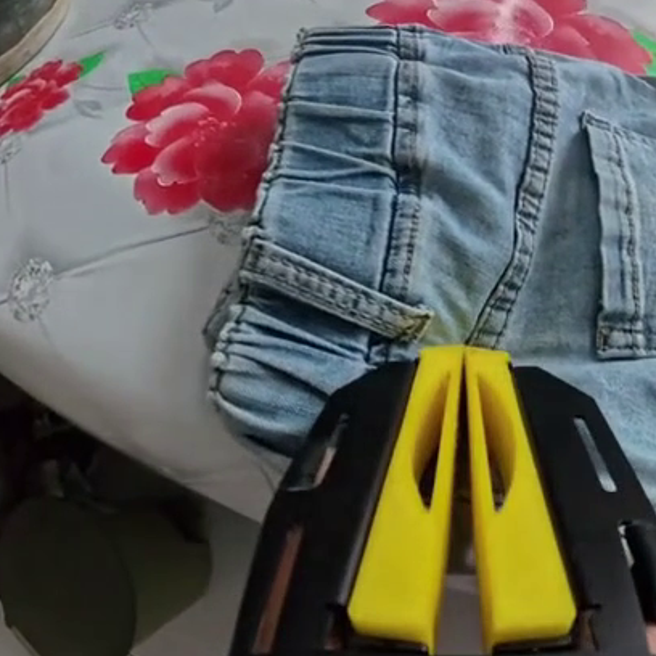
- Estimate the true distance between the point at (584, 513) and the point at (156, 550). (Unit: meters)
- roughly 0.774 m
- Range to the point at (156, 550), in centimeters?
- Depth: 68.3 cm.
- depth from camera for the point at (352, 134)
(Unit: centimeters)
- 16.3 cm.
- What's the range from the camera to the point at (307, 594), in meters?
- It's roughly 0.065 m from the lens.
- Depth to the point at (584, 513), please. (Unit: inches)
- About 2.5 in from the camera.
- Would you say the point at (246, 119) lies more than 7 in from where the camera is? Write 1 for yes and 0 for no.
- 1
